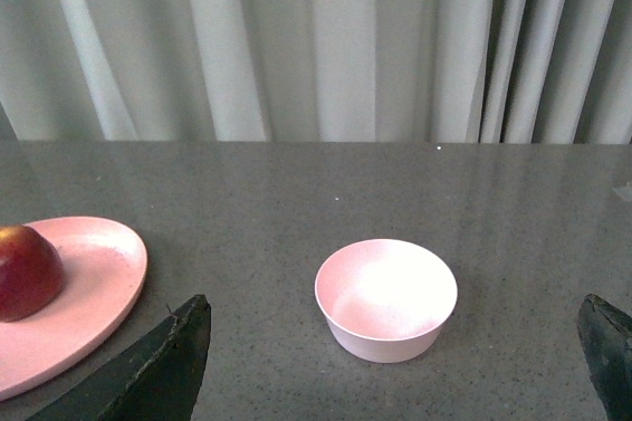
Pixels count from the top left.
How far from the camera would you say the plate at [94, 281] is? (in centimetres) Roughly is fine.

approximately 44 centimetres

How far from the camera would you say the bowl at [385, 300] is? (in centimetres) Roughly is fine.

approximately 42 centimetres

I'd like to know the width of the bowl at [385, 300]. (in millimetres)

approximately 119 millimetres

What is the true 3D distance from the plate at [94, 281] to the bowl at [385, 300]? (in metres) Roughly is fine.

approximately 0.29 metres

